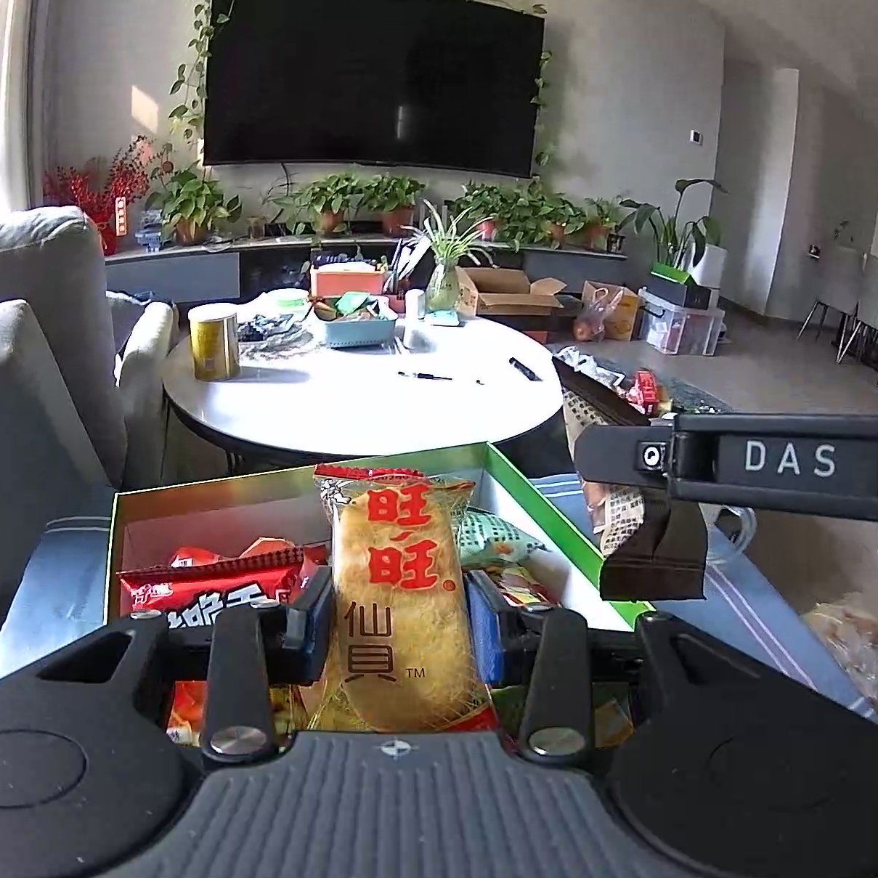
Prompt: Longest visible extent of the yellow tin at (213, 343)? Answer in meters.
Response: 0.130 m

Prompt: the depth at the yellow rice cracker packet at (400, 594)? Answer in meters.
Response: 0.132 m

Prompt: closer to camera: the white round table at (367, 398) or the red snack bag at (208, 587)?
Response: the red snack bag

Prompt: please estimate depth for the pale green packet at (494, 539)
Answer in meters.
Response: 0.322 m

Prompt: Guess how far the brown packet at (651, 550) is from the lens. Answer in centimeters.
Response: 15.1 cm

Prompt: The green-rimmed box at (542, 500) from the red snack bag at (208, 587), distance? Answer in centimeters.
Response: 21.7 cm

